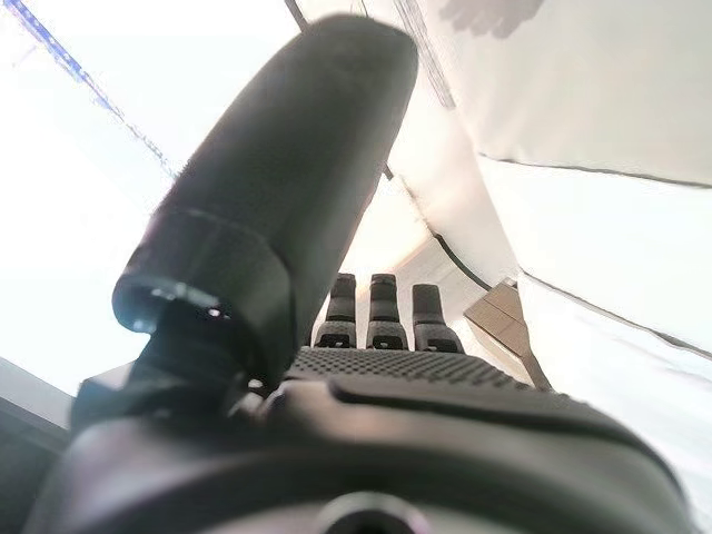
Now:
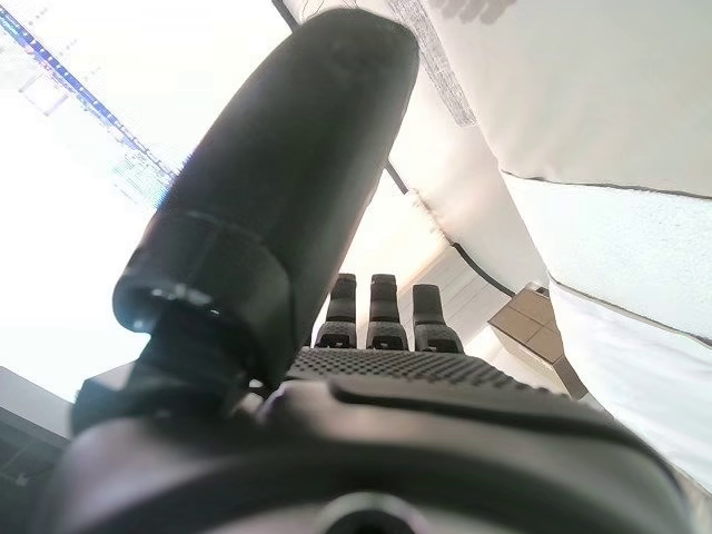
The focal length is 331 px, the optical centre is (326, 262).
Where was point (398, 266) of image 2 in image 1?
[380, 255]
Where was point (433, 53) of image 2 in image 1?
[423, 35]
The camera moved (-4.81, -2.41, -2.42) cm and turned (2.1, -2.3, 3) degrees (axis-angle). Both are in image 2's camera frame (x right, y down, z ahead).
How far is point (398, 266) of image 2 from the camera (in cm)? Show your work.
In image 1: (380, 255)
Lens distortion: small
Without the rotation = (380, 255) rotated by (-2.1, 2.3, -3) degrees = (394, 264)
Parallax in x = 394 - 398 = -4 px, too small to triangulate
Estimated depth ≈ 344.4 cm
